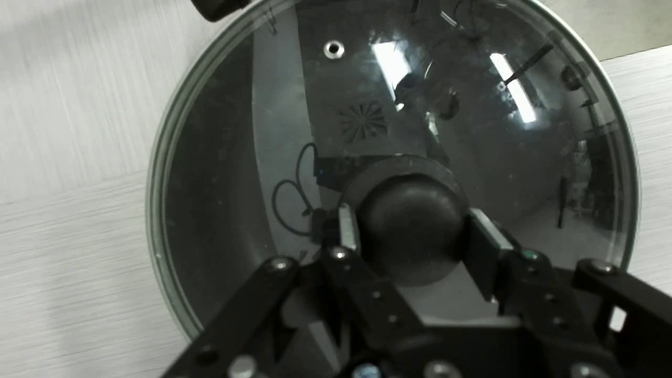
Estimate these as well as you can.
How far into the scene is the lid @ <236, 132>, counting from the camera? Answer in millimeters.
216
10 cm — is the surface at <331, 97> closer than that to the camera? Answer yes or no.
No
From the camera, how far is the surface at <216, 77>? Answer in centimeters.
21.2
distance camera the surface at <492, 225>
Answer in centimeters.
15.0
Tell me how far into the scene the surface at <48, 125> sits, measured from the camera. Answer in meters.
0.319
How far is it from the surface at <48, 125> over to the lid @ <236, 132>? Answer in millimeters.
210
